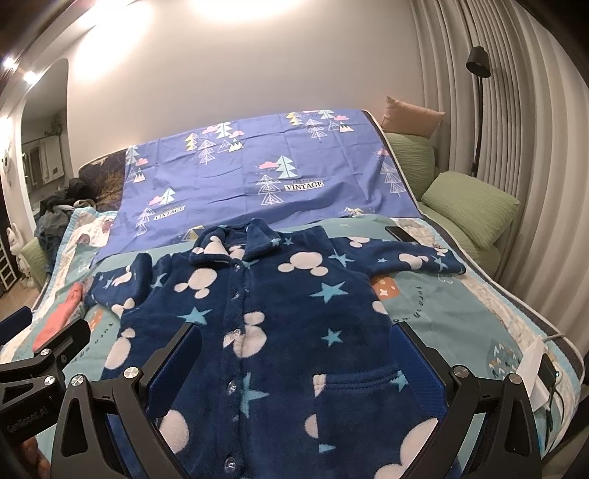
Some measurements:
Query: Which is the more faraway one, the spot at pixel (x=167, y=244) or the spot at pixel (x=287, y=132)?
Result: The spot at pixel (x=287, y=132)
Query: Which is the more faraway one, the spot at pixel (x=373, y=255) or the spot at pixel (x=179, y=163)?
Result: The spot at pixel (x=179, y=163)
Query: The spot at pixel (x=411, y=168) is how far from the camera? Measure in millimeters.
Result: Around 1081mm
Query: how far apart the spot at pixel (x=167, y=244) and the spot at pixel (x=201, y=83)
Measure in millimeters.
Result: Around 1027mm
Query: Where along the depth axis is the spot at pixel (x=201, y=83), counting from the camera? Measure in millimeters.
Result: Around 958mm
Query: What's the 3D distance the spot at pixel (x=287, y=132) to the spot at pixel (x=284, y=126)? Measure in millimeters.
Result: Around 52mm
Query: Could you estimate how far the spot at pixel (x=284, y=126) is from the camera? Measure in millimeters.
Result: Around 1073mm
